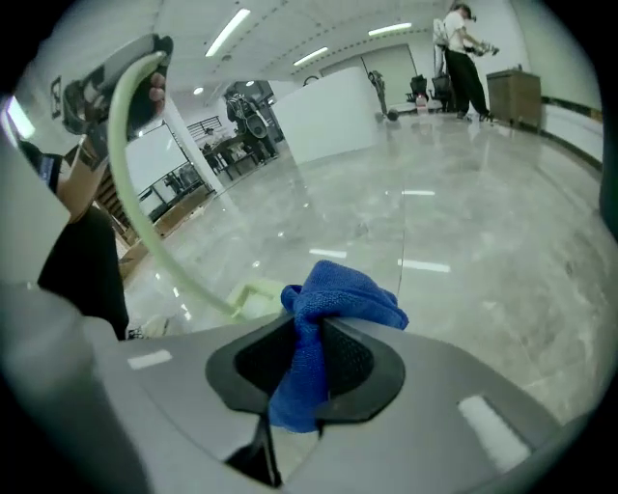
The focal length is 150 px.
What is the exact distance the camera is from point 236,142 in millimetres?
2725

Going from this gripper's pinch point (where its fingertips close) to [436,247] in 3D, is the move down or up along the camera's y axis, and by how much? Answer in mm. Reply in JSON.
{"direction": "up", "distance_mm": 42}

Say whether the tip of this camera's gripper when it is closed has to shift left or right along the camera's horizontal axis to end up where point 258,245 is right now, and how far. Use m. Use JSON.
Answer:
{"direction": "left", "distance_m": 0.161}

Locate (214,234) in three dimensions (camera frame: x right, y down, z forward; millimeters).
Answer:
(-522, -37, 721)

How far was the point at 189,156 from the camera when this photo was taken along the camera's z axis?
2.216 meters

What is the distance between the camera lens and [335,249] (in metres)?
0.325

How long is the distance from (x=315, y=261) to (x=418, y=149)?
85.6 centimetres

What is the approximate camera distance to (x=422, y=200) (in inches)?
12.92

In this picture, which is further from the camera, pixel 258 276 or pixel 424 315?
pixel 258 276

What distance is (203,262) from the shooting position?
21.00 inches

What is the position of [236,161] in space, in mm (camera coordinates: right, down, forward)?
(-1727, -1881, 2965)

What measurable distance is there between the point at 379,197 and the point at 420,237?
0.655 ft

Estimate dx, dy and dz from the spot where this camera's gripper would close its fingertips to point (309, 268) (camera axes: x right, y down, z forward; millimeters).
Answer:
(6, 6, 205)

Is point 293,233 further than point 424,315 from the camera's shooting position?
Yes

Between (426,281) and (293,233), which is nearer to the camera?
(426,281)

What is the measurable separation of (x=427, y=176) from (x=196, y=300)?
0.865 meters

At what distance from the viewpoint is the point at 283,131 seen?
41.85 inches

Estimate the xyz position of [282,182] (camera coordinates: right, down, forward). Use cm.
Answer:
(-18.6, -40.2, 94.7)

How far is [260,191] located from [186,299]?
0.840 m

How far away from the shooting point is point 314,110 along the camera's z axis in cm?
84.7

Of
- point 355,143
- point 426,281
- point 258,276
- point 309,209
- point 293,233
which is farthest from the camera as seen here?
point 355,143

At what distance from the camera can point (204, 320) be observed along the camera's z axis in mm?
299

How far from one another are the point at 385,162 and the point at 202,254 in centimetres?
97.6

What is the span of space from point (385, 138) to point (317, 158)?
2.041 feet

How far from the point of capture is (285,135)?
108.6 centimetres

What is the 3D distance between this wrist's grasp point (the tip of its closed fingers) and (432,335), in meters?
0.187

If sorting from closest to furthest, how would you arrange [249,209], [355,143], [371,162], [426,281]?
[426,281]
[371,162]
[249,209]
[355,143]
